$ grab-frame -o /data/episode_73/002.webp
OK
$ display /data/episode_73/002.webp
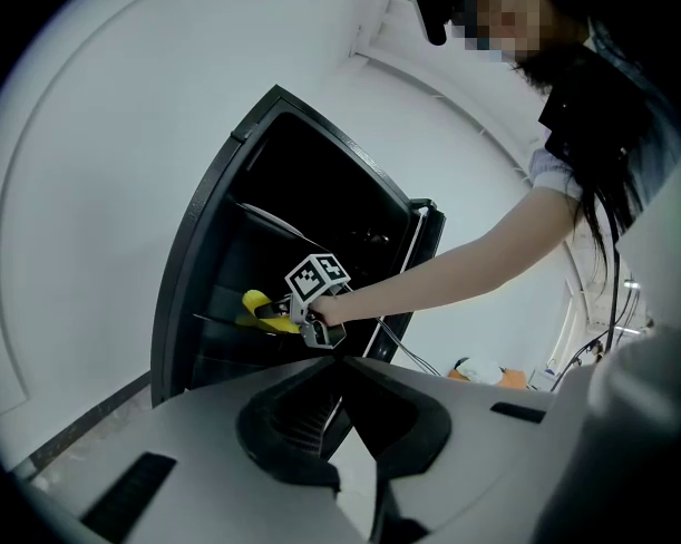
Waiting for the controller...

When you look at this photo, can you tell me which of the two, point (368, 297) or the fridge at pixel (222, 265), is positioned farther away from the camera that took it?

Farther: the fridge at pixel (222, 265)

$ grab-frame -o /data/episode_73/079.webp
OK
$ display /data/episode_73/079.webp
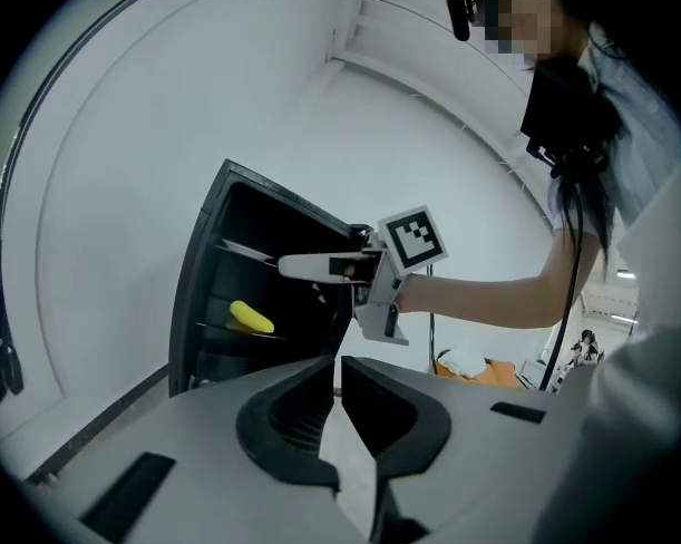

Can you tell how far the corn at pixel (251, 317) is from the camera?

46.5 cm from the camera.

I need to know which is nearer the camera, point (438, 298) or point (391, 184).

Should be point (438, 298).

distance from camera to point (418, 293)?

I'd estimate 19.5 cm.

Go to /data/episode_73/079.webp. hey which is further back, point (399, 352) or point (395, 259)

Point (399, 352) is farther.

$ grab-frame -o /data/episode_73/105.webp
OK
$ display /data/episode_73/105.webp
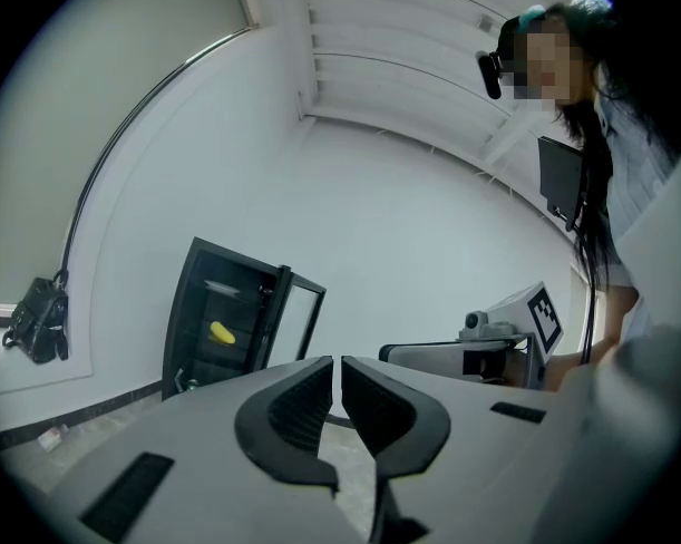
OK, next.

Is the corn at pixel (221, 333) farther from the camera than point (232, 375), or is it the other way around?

The farther one is point (232, 375).

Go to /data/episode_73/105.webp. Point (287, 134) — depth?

Somewhere near 133.7 cm.

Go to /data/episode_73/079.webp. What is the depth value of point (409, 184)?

Somewhere near 108.8 cm.

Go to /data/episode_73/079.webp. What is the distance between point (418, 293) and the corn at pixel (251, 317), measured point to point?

It comes to 46.7 cm.

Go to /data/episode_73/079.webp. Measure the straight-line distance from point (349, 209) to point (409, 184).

About 50.9 cm.

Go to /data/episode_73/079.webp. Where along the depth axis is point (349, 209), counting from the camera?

Approximately 101.2 cm.

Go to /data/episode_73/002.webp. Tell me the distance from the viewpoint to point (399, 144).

Approximately 91.5 cm.

